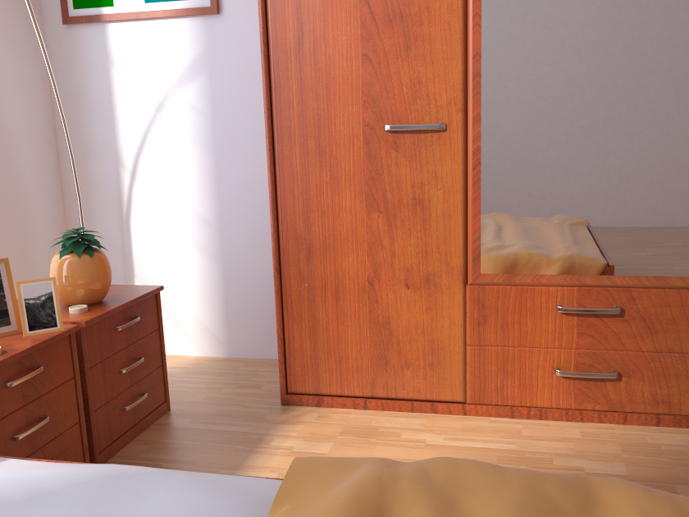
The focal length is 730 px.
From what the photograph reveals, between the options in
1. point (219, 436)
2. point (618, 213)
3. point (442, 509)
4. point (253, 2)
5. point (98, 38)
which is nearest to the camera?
point (442, 509)

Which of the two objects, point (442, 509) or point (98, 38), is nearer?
point (442, 509)

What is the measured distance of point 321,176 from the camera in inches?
89.1

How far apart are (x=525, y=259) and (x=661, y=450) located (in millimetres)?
654

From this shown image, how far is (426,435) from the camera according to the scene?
2162mm

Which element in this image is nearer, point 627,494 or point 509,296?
point 627,494

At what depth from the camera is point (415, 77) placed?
214 cm

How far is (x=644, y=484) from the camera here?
1.82m

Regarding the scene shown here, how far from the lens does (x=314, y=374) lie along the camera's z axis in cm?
240

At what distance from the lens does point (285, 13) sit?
2.20 metres

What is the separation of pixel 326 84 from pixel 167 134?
91 cm

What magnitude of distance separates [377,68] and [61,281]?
1.10 m

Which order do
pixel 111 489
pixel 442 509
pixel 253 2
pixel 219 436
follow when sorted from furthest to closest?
pixel 253 2 → pixel 219 436 → pixel 111 489 → pixel 442 509

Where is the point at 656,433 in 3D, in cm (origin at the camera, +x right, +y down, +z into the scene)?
(92, 51, 211)

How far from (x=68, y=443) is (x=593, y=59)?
175cm

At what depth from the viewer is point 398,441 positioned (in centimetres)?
213

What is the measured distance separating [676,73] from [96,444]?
1884 millimetres

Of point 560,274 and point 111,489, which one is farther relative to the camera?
point 560,274

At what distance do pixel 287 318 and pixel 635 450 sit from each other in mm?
1120

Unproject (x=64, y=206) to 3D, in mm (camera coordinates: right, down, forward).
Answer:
(-1151, -214, 3023)

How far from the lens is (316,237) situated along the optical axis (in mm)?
2304

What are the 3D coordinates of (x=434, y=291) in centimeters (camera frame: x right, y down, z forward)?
(28, 10, 224)

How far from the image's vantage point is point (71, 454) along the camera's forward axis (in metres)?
1.92
